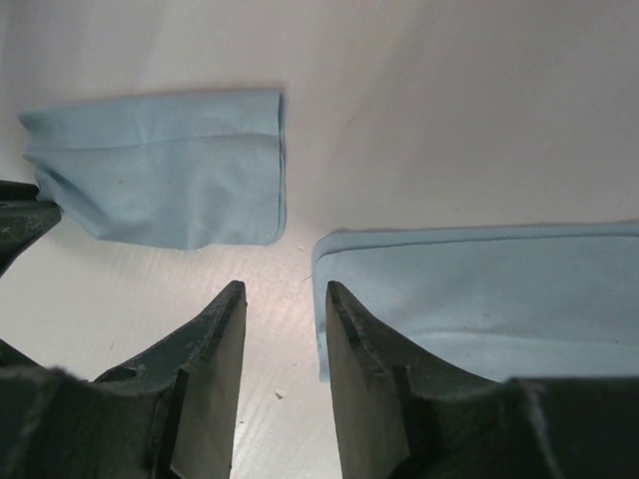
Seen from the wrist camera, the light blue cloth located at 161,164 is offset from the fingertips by 5.8 cm left.
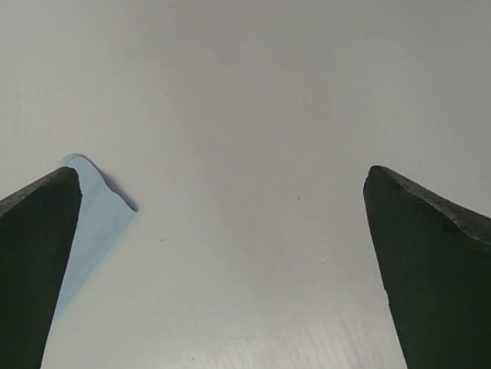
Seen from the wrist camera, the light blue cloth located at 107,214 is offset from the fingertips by 7.8 cm left.
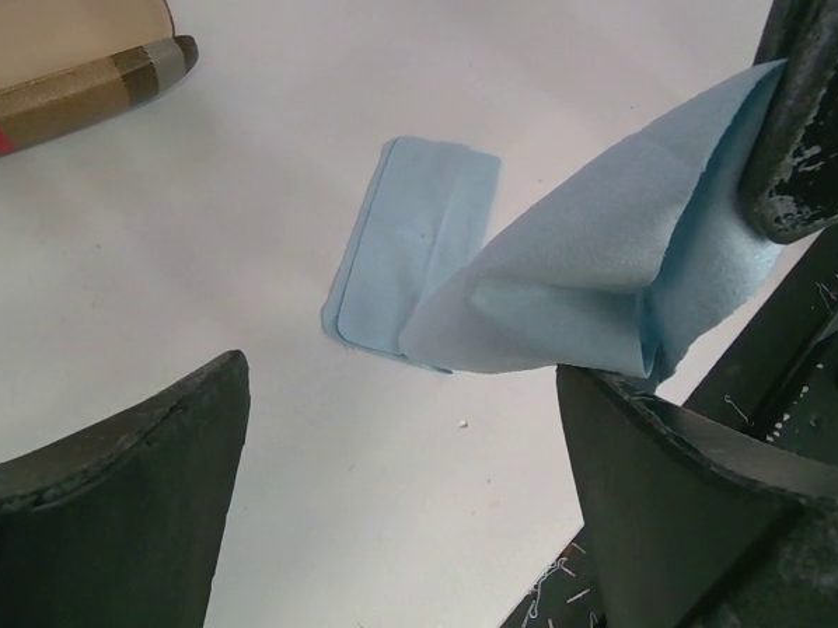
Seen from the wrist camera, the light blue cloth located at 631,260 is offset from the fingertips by 3.9 cm right.
